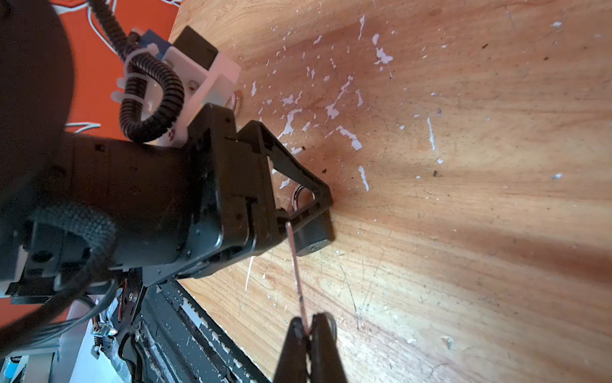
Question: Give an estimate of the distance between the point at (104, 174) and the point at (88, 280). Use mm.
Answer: Measured in 3D, the distance from the point at (104, 174) to the point at (88, 280) is 42 mm.

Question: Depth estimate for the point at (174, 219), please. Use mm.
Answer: The camera sees the point at (174, 219) at a depth of 133 mm.

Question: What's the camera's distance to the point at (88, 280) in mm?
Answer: Seen from the camera, the point at (88, 280) lies at a depth of 97 mm.

